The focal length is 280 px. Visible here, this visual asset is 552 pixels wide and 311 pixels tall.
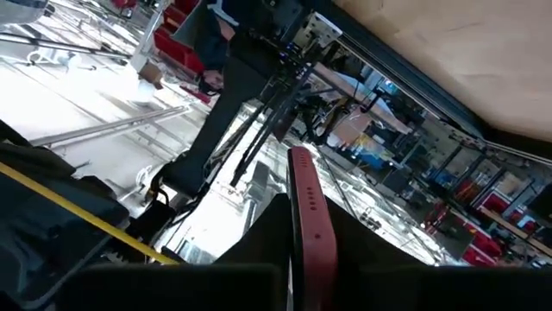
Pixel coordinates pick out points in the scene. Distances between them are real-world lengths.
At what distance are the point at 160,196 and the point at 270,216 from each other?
440mm

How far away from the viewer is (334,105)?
212.4 centimetres

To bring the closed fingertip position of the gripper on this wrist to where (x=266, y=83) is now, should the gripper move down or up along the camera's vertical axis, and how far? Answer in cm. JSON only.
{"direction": "up", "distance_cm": 12.8}

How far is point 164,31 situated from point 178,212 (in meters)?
4.329

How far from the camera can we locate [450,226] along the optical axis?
372.2cm

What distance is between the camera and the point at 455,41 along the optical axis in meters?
0.270

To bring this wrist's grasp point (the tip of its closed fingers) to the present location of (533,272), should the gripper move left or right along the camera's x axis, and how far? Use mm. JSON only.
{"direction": "right", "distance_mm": 22}

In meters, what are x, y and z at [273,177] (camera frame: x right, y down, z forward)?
(-0.072, 0.362, 5.129)

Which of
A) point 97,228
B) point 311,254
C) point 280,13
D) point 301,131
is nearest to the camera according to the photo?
point 311,254

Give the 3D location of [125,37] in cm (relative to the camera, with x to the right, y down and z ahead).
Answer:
(-254.7, -200.6, 462.5)

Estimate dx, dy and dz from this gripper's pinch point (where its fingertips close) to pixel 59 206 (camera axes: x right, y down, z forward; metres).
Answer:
(-0.119, 0.005, 0.028)

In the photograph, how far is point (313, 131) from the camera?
2256mm

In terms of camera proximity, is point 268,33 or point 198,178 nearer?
point 268,33

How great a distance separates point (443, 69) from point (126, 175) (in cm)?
385.9

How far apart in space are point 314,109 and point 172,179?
193.2 cm

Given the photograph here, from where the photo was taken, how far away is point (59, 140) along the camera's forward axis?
128.09 inches

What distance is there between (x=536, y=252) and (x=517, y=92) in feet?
11.018

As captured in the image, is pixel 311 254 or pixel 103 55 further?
pixel 103 55

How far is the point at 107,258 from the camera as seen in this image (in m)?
0.161

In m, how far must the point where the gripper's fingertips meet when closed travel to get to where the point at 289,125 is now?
3.365

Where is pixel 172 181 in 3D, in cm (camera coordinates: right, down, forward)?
(-19.2, 4.4, 50.6)

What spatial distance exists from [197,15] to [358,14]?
196.0cm

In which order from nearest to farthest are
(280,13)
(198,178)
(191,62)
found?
(280,13)
(198,178)
(191,62)

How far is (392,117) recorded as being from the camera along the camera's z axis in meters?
1.880

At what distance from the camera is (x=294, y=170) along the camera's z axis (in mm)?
105

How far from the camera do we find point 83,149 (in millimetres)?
3434
